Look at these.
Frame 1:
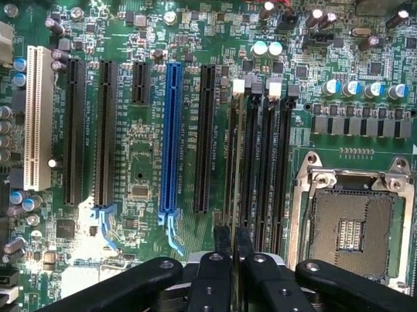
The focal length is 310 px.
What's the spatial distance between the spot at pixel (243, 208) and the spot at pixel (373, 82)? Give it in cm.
11.2cm
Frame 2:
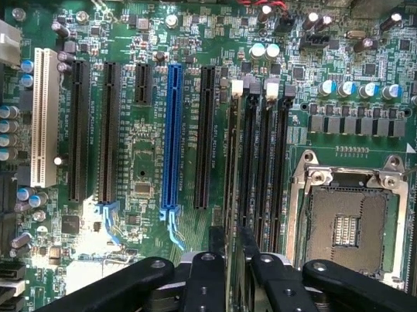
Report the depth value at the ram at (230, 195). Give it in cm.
19.5cm
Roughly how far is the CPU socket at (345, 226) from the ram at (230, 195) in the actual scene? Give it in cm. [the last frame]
7.7cm
